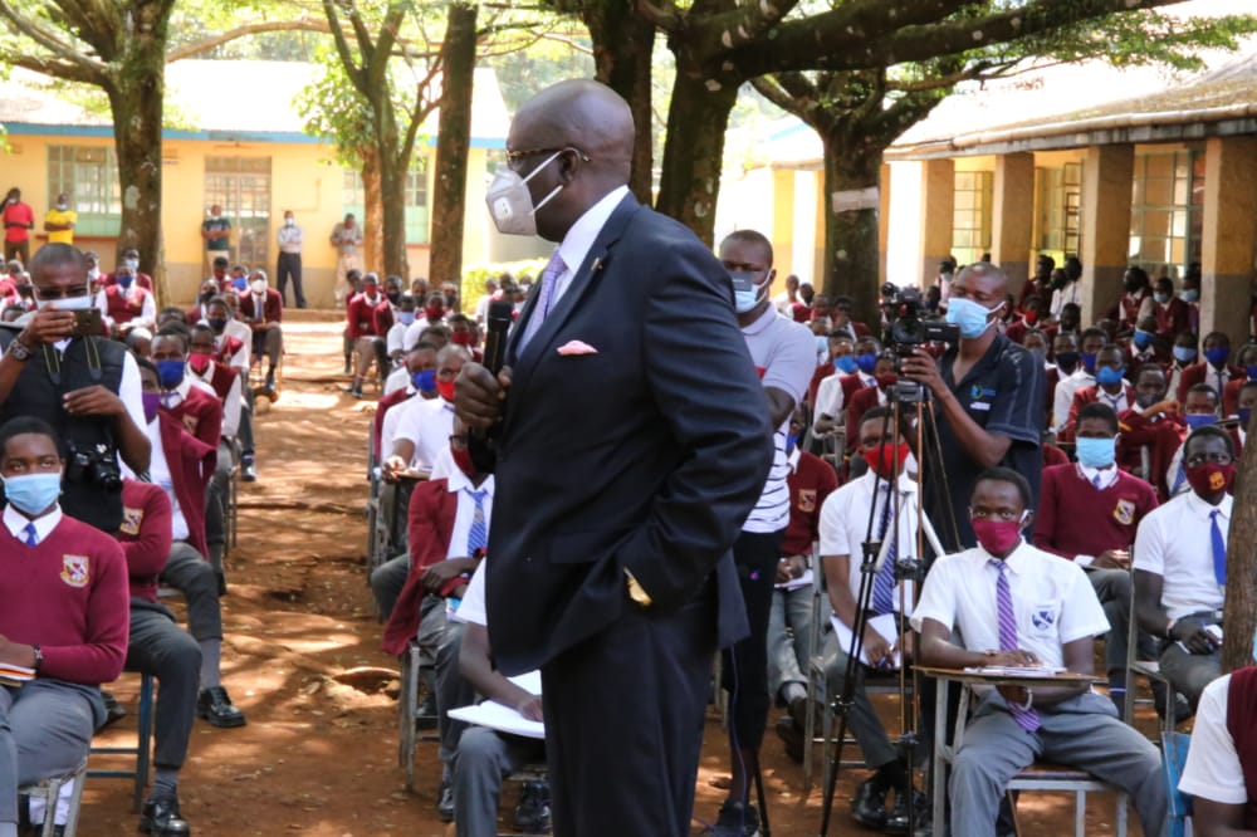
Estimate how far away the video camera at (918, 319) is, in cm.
618.4
